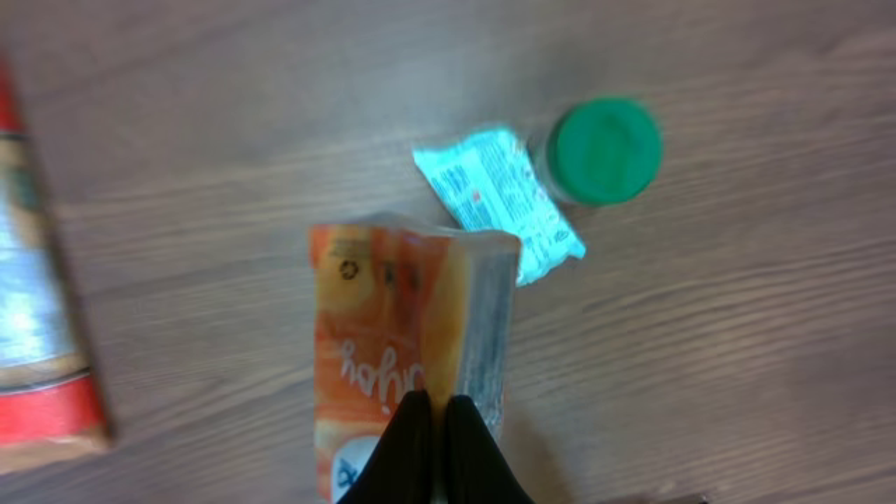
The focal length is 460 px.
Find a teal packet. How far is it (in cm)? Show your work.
Position in the image: (478, 172)
Opposite edges: (462, 141), (542, 274)
Apparent size = sqrt((542 - 462)^2 + (274 - 141)^2) = 155 px
True size ≈ 11.7 cm
Distance = focal length * true size / apparent size = 460 * 11.7 / 155 = 34.7 cm
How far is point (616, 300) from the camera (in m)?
0.369
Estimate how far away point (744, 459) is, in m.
0.391
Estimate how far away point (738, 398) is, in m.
0.384
